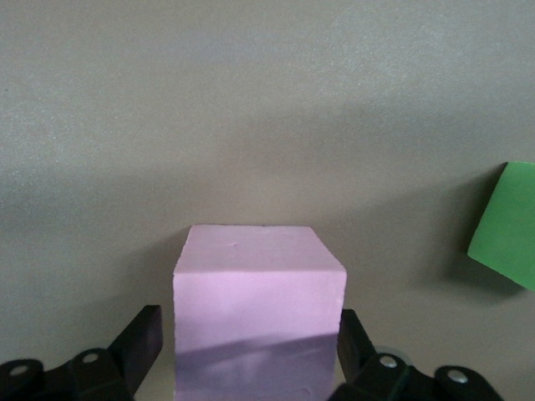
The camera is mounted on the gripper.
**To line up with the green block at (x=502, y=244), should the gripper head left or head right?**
right

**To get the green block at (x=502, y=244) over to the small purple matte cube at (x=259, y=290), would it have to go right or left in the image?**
left

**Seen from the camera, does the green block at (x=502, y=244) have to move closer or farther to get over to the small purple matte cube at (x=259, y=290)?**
closer

